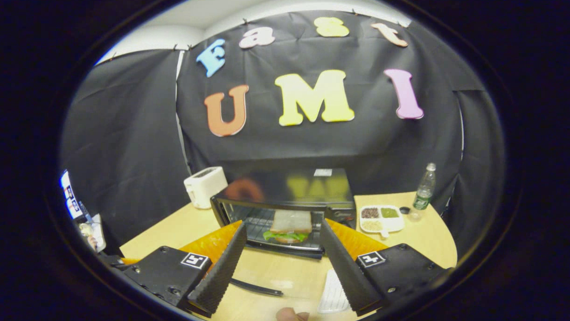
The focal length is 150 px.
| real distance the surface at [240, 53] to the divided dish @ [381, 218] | 1172 mm. |
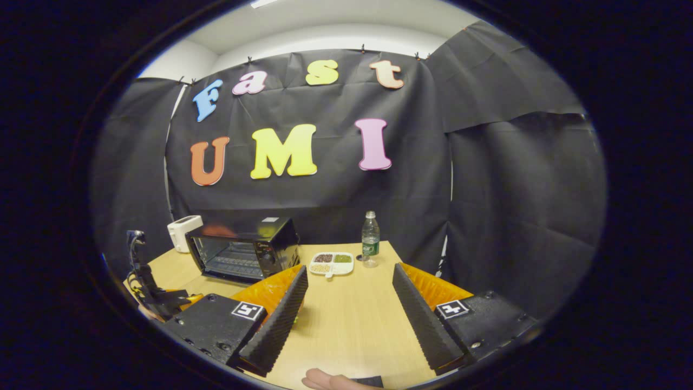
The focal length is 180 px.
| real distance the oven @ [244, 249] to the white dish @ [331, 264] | 356 mm. |
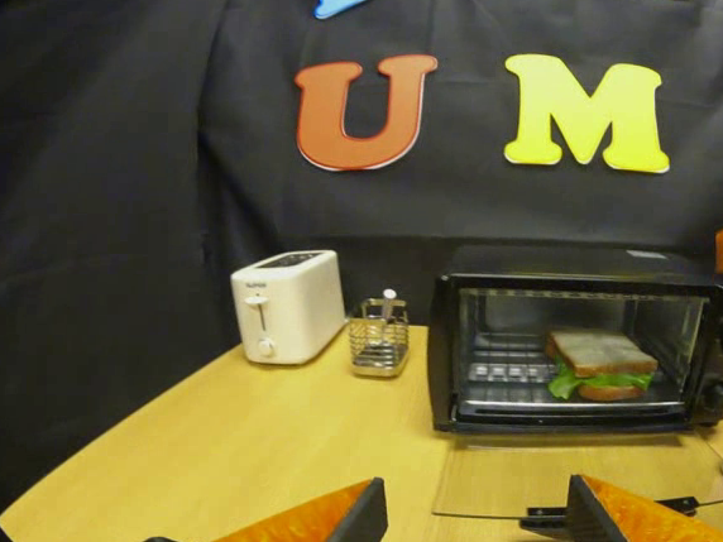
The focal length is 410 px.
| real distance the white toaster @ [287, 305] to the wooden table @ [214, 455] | 254 mm. |
